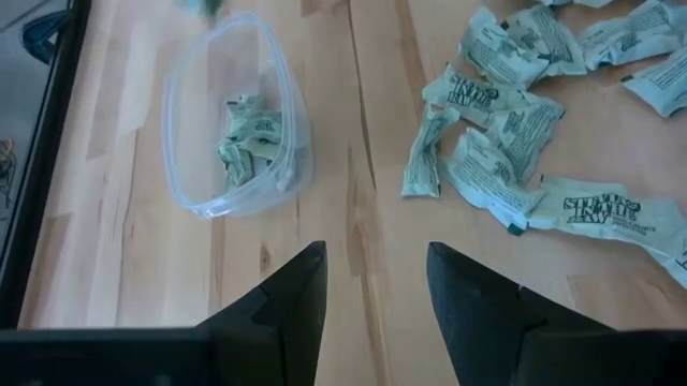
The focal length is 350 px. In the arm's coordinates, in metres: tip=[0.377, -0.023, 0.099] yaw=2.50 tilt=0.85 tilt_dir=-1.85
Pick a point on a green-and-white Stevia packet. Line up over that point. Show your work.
Green-and-white Stevia packet: at (511, 65)
Where the gripper would land: (429, 298)
Offset right in the image ~ 0.062 m
Offset up in the image ~ 0.119 m
Image right, in the arm's axes = (cos(yaw), sin(yaw)) = (cos(2.50), sin(2.50)) = (-0.801, 0.598)
Image up, in the arm's axes = (-sin(yaw), cos(yaw)) = (-0.598, -0.801)
Move = offset right * image right + offset up * image up = 0.062 * (-0.801, 0.598) + 0.119 * (-0.598, -0.801) = (-0.121, -0.058) m
New position = tip + move = (0.377, -0.023) + (-0.121, -0.058) = (0.256, -0.081) m
Distance to move = sqrt((-0.121)**2 + (-0.058)**2) = 0.134 m
Already lined up (within 0.02 m)? 0.134 >= 0.02, so no
